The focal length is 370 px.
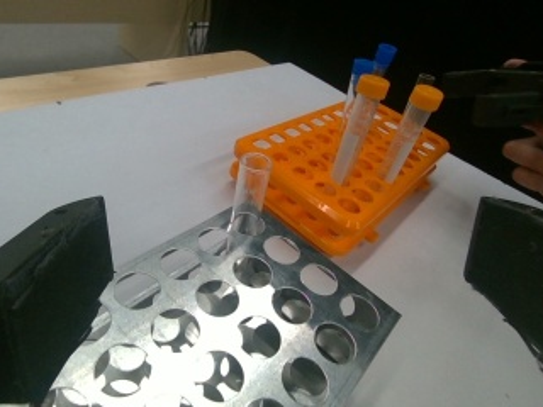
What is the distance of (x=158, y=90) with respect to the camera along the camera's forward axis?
431 mm

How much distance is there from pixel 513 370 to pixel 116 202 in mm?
315

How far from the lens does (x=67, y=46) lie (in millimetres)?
1898

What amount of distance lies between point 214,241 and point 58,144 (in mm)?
212

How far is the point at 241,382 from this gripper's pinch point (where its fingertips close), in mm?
62

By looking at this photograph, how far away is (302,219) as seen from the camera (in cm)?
29.6

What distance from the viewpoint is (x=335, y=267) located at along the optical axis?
190mm

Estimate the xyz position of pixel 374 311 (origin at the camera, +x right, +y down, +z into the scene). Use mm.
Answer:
(48, 51, 178)

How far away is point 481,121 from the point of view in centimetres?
28.8

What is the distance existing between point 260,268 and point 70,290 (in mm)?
116

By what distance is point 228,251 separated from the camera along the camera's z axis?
0.18m

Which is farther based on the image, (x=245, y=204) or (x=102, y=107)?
(x=102, y=107)

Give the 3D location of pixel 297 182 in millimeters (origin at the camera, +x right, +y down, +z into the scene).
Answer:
(19, -16, 282)

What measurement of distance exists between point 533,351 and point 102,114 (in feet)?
1.40

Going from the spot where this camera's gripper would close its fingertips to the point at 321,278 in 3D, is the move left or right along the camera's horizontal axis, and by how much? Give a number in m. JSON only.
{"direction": "right", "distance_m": 0.035}

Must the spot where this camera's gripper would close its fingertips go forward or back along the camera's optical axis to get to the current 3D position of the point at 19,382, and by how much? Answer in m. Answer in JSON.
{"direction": "back", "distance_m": 0.056}

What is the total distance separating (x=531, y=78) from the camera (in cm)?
33.7

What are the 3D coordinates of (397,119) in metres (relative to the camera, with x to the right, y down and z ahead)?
(0.147, -0.098, 0.438)

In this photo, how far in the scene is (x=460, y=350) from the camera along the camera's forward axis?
0.27 meters

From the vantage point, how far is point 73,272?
0.07 metres

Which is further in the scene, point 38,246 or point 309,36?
point 309,36

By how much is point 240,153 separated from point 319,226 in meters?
0.09

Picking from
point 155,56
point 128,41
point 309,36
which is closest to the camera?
point 309,36

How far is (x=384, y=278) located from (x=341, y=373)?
0.17 metres

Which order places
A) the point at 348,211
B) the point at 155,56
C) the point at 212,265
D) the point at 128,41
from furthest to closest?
the point at 128,41
the point at 155,56
the point at 348,211
the point at 212,265

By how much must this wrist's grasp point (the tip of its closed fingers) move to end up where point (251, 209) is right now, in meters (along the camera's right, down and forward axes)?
(-0.013, -0.004, 0.072)
